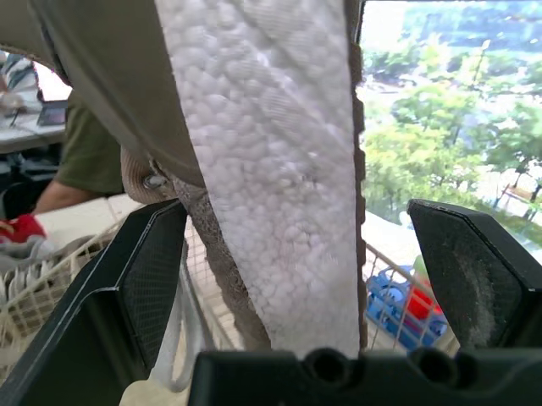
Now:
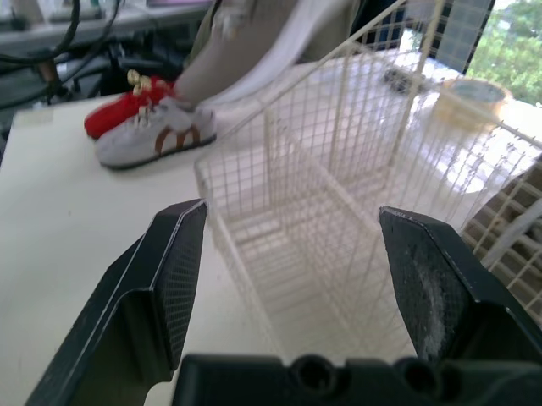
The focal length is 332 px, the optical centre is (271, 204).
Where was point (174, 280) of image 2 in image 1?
on the gripper
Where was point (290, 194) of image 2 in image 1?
hidden
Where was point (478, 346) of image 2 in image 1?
on the gripper
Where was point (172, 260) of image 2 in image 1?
on the gripper
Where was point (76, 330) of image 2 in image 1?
on the gripper
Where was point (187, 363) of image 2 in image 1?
on the gripper
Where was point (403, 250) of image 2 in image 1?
on the gripper
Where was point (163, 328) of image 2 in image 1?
on the gripper
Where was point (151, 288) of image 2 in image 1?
on the gripper
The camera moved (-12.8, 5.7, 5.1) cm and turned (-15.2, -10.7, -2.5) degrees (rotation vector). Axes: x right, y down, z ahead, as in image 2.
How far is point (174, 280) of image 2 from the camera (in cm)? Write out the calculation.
Same point in image 1: it moves with the camera, so can't triangulate
Depth by eye ≈ 7.0 cm
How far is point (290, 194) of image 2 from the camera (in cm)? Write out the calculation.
Same point in image 1: hidden, so can't triangulate
Depth by eye ≈ 35.2 cm
